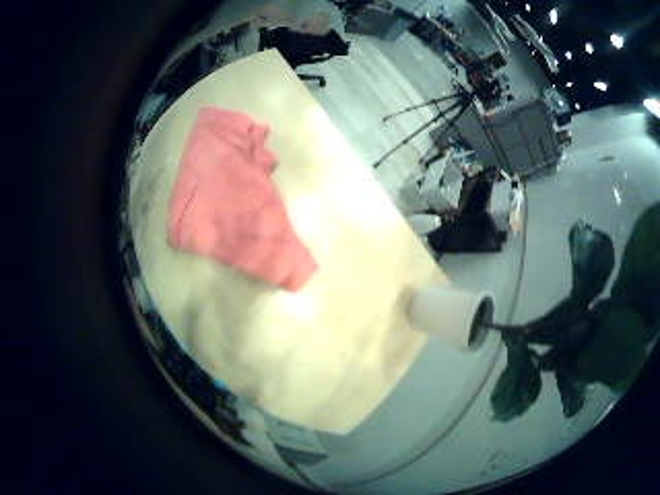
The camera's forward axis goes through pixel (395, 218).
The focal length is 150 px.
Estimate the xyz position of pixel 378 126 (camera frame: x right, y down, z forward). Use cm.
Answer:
(-18.1, -92.5, 142.7)

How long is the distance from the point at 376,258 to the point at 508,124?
1.839m

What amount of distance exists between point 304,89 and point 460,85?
13.713ft

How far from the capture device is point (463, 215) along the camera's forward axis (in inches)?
43.27

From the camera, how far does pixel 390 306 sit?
415 mm

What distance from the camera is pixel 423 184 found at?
52.40 inches

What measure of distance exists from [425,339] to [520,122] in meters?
1.947

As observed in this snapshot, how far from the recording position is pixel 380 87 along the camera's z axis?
1.541 metres

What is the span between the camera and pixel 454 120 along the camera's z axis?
106.9 centimetres

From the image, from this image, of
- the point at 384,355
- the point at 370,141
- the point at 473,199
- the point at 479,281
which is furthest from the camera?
the point at 370,141

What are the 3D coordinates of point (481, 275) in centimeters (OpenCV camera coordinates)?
(64.3, 43.3, 103.5)

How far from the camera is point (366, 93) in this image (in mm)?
1399

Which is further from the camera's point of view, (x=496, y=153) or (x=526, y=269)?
(x=496, y=153)

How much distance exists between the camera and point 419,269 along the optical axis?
1.644 ft

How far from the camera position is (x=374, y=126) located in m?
1.396

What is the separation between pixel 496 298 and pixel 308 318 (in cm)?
103.6

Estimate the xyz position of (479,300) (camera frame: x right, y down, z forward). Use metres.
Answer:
(0.207, 0.205, 0.329)

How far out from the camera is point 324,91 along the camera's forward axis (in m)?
1.116

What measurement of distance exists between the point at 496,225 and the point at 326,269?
3.648 feet

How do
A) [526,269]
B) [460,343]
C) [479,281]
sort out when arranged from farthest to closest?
[479,281], [526,269], [460,343]

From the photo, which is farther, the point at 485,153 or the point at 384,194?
the point at 485,153

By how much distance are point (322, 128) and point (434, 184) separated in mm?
969

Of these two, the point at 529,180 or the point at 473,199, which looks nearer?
the point at 473,199
